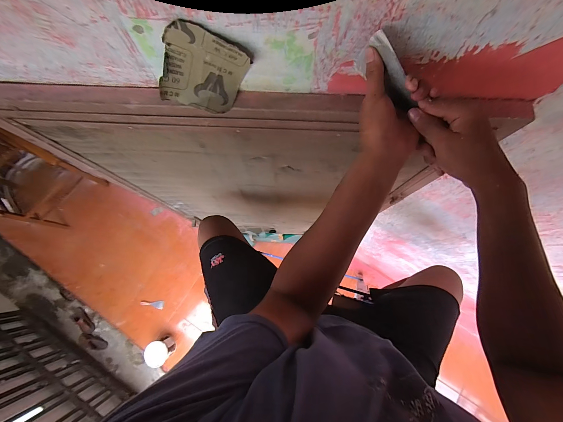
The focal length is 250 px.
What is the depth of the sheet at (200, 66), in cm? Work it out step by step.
Endpoints: (161, 39), (252, 63)
Physical size ≈ 13.5 cm
Size in pixels = √((252 - 161)² + (63 - 39)²) = 94 px
Depth = focal length · physical size / size in pixels = 250 · 13.5 / 94 = 35.9 cm
